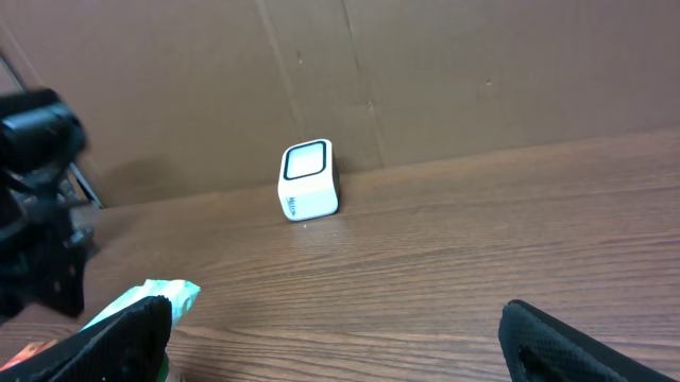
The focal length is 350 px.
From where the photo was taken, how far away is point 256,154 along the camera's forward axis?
724mm

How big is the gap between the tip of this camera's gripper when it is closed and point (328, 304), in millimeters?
286

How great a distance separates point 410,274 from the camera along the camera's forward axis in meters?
0.372

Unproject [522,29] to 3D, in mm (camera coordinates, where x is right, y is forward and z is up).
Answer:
(263, 486, 228)

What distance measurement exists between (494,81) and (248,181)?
52.1cm

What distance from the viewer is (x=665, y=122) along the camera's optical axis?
49.2cm

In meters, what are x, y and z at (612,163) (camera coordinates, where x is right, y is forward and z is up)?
(0.363, 0.450, 0.034)

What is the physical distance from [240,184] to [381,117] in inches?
14.13

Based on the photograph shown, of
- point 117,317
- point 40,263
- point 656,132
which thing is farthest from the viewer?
point 656,132

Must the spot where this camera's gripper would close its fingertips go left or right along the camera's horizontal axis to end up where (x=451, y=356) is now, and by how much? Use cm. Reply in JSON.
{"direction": "right", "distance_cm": 9.2}

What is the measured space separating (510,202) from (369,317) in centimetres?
24.1

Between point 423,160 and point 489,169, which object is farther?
point 423,160

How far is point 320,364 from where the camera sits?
30.2 centimetres

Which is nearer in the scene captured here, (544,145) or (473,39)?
(473,39)

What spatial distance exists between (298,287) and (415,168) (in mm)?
314

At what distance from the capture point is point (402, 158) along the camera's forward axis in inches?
24.91

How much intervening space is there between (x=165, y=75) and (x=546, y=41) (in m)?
0.682

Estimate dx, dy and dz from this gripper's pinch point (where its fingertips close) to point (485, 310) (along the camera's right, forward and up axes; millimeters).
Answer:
(131, 209, -72)

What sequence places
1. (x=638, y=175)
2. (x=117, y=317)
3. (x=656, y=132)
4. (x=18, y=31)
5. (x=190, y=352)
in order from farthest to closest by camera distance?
(x=18, y=31) > (x=656, y=132) > (x=638, y=175) > (x=190, y=352) > (x=117, y=317)

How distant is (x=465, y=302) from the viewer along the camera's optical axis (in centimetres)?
31.7

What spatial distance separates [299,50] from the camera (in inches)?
23.31

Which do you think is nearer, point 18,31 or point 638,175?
point 638,175

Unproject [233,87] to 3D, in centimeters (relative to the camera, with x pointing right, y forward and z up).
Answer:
(-20.0, 66.4, 19.7)

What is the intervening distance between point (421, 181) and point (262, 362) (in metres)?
0.357

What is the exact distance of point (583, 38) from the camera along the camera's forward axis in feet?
1.546

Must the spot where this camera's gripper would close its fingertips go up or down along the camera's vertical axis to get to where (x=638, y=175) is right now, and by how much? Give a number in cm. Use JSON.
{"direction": "up", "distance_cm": 5.2}

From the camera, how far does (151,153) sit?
0.812m
